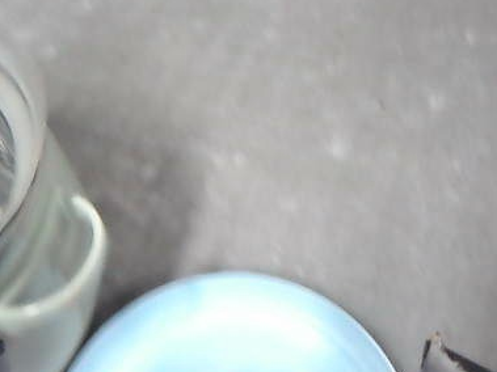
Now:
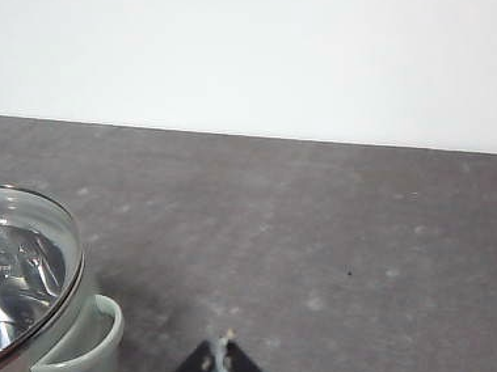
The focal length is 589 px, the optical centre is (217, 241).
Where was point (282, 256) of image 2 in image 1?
[296, 78]
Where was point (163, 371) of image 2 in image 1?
[156, 244]
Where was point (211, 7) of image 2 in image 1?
out of view
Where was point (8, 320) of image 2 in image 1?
out of view
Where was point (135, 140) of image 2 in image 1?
out of view
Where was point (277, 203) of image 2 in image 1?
out of view
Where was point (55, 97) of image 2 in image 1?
out of view
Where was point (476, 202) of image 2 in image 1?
out of view
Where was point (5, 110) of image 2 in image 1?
out of view
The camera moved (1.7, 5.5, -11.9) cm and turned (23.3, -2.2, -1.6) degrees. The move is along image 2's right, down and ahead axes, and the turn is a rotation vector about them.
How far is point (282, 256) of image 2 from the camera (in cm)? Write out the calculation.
In image 1: (296, 78)
Lens distortion: small
Corrected for the turn = (296, 78) rotated by (-23.3, 2.2, 1.6) degrees = (318, 324)
Parallax in y = 324 - 256 = 68 px
Pixels from centre = 324 - 241 = 83 px
Depth = (focal length * move down - pixels from centre * move ahead) / parallax = (589 * 5.5 - 83 * (-11.9)) / 68 = (3239.5 - (-987.7)) / 68 = 4227.2 / 68 = 62.2 cm
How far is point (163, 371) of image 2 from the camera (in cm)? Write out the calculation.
In image 1: (156, 244)
Lens distortion: small
Corrected for the turn = (156, 244) rotated by (-23.3, 2.2, 1.6) degrees = (171, 496)
Parallax in y = 496 - 371 = 125 px
Pixels from centre = 496 - 241 = 255 px
Depth = (focal length * move down - pixels from centre * move ahead) / parallax = (589 * 5.5 - 255 * (-11.9)) / 125 = (3239.5 - (-3034.5)) / 125 = 6274 / 125 = 50.2 cm
